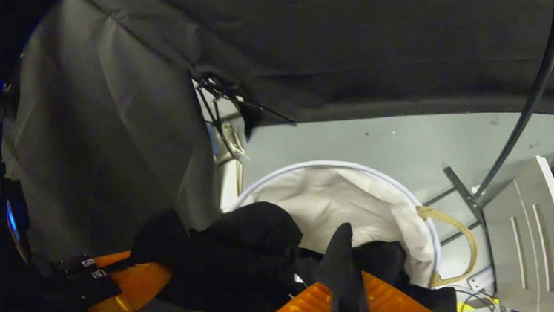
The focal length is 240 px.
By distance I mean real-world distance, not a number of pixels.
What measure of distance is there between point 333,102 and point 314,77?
0.560ft

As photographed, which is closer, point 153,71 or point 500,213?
point 500,213

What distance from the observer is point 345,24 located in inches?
24.37

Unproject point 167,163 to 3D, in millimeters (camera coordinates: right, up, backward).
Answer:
(-496, -32, -978)

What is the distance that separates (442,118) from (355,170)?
0.703m

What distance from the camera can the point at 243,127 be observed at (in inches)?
50.83

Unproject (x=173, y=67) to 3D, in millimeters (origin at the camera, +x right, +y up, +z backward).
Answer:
(-452, 402, -853)

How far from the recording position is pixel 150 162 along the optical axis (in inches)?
36.09

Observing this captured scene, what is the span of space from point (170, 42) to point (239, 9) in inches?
13.22

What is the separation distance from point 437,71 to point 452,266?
83.8 centimetres

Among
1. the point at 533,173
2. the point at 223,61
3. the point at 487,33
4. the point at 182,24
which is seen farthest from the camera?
the point at 223,61

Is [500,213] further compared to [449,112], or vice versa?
[449,112]

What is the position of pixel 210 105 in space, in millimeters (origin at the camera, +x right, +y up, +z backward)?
(-349, 287, -1166)

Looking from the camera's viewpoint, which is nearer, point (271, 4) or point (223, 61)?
point (271, 4)

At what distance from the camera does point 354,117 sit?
1.019 metres

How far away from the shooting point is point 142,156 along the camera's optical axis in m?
0.890

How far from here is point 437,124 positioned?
84.1 centimetres

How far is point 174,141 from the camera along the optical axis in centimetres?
100.6

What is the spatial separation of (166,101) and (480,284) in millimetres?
1516

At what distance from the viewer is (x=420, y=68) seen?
2.255 ft

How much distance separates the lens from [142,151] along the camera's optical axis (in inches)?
35.16

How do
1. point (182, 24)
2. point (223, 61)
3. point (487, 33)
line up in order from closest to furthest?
point (487, 33)
point (182, 24)
point (223, 61)

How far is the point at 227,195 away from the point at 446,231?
99.9 centimetres
